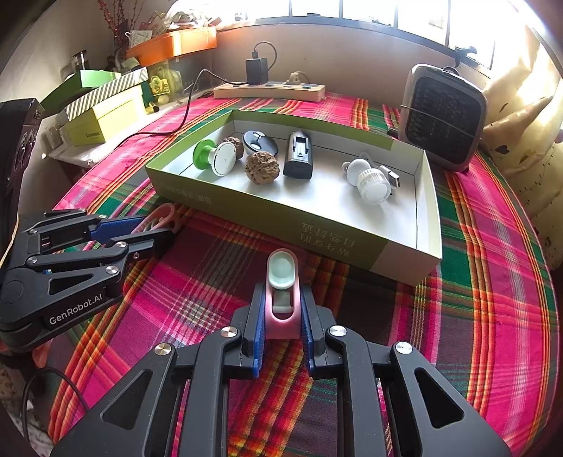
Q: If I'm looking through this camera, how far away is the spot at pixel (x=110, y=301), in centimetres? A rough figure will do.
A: It's 8 centimetres away.
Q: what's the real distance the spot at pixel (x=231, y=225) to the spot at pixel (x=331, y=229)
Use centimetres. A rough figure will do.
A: 8 centimetres or so.
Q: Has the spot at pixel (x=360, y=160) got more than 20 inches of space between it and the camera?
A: No.
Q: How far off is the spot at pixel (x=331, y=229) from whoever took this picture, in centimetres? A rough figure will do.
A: Around 12 centimetres.
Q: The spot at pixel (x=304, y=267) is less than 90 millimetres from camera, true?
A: No.
